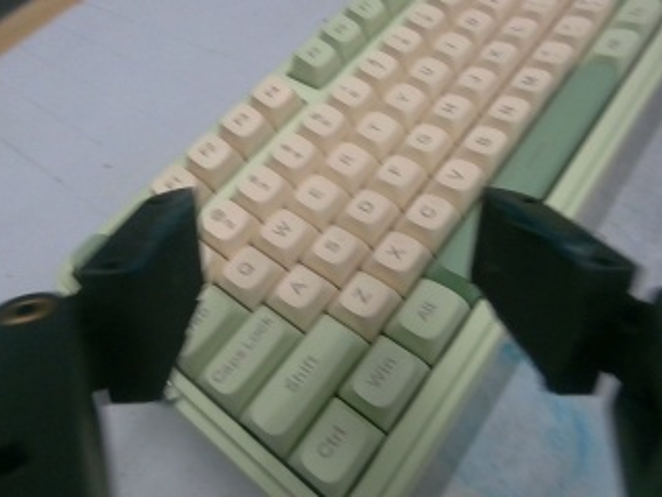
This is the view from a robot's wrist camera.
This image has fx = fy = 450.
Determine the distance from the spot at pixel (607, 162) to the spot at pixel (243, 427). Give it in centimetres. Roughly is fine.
It's about 16cm.

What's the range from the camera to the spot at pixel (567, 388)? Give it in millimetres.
Looks like 82mm.

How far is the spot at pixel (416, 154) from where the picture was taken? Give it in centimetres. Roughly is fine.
It's about 17cm away.

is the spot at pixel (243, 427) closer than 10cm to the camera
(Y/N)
N

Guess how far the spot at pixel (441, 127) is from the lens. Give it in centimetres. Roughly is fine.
Around 18cm.

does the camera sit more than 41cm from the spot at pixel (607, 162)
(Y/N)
N

